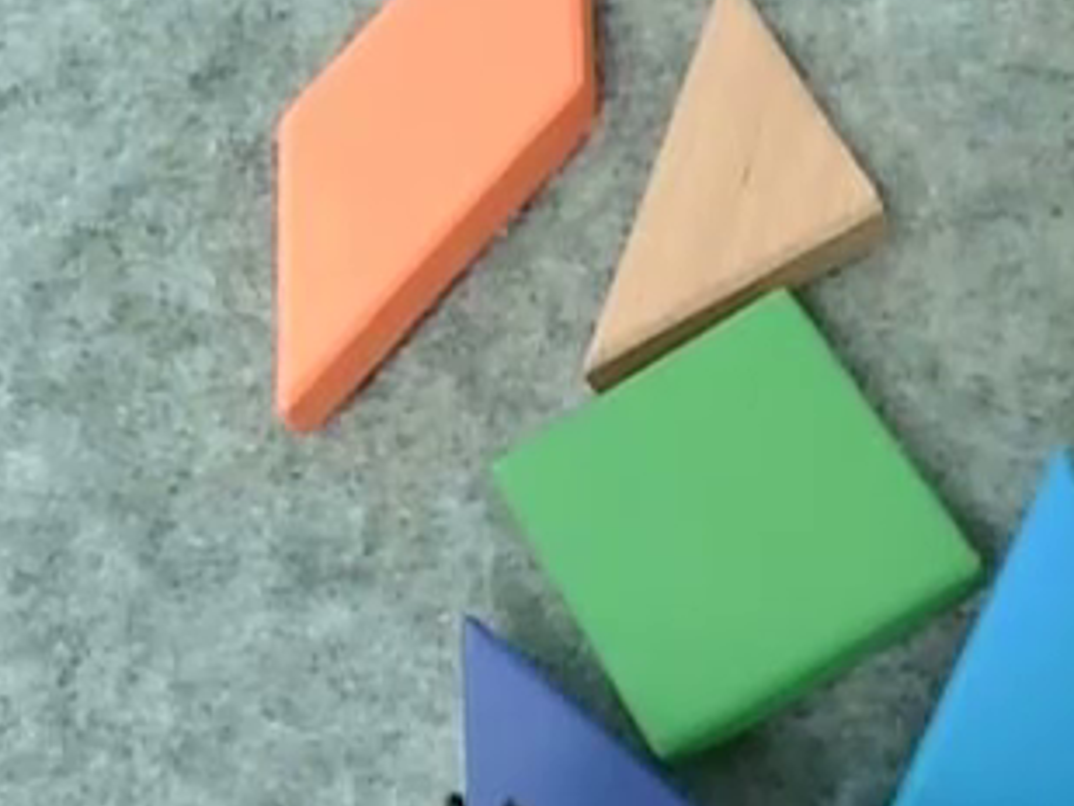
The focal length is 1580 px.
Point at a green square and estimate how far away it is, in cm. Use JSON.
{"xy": [728, 515], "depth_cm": 14.8}
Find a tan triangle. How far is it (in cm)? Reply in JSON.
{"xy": [759, 199], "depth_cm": 16.1}
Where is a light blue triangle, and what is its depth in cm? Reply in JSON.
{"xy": [1058, 738], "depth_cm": 13.5}
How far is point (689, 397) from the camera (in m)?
0.15
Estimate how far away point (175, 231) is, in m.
0.18
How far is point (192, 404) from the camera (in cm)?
17.3
